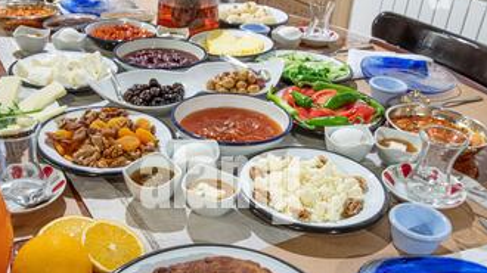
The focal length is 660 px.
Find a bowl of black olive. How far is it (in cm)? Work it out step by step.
Location: (145, 90)
Edge pixels: (93, 89), (191, 93)
Size in the image = √((191 − 93)² + (93 − 89)²) = 98 px
Real size ≈ 15.3 cm
Depth = focal length × real size ÷ size in the image = 660 × 15.3 ÷ 98 = 103.0 cm
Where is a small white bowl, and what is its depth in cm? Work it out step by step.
Location: (233, 104)
Edge pixels: (173, 111), (289, 130)
Size in the image = √((289 − 173)² + (130 − 111)²) = 118 px
Real size ≈ 18.0 cm
Depth = focal length × real size ÷ size in the image = 660 × 18.0 ÷ 118 = 100.7 cm
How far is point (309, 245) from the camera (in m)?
0.795
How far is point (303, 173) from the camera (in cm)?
86.4
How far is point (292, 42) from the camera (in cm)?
136.3
